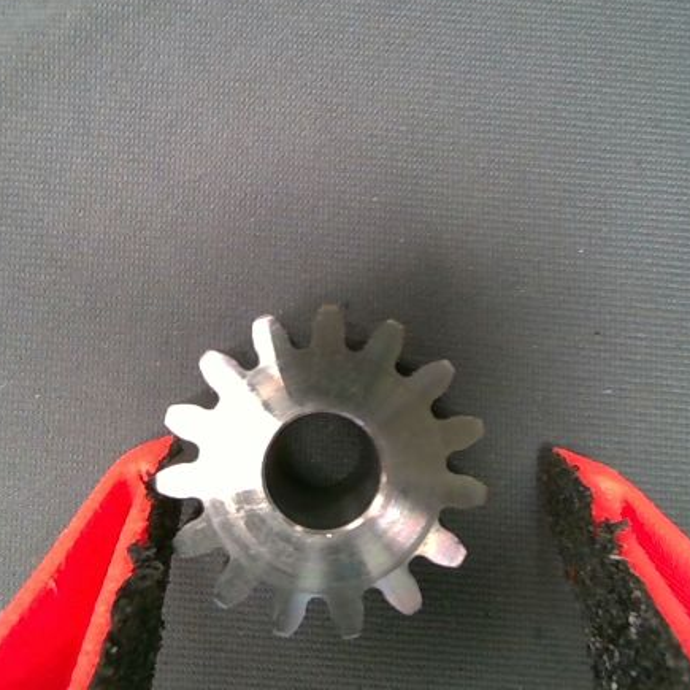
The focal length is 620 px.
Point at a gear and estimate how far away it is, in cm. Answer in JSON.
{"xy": [341, 555], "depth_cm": 8.3}
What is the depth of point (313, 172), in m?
0.10
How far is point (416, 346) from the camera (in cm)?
9.9
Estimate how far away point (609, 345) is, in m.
0.10
